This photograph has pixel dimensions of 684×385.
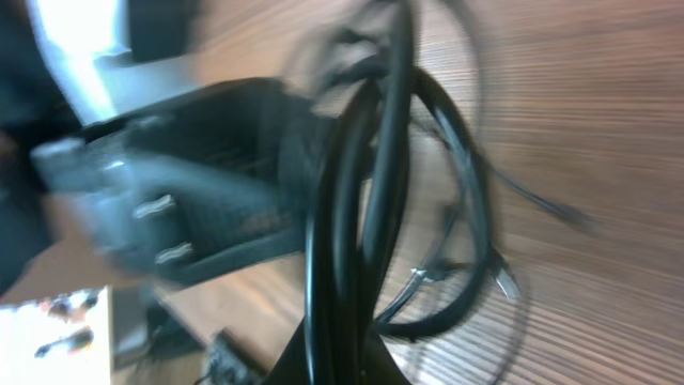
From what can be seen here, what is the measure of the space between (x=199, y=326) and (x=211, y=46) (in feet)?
1.64

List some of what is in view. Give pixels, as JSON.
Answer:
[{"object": "strands", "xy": [374, 193]}]

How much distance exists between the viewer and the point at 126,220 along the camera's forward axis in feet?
0.40

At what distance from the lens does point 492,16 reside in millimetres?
249

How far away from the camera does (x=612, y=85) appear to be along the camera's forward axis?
20.4 cm

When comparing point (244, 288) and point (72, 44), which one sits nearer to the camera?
point (72, 44)

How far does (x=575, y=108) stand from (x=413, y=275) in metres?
0.18

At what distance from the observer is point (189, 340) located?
2.10m

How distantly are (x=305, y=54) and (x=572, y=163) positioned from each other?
29.1cm

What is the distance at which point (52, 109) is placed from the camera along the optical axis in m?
0.17

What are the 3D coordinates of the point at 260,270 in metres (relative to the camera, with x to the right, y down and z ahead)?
(-0.111, 0.111, 0.490)

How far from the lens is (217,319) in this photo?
1.948 ft

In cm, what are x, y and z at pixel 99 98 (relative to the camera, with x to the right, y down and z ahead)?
(-9.3, -3.6, 13.4)

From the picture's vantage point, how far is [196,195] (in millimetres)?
113

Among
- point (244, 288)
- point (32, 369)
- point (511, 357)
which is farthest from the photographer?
point (32, 369)

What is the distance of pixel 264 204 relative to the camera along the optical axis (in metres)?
0.11

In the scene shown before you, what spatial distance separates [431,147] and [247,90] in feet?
0.58

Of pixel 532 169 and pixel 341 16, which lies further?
pixel 341 16
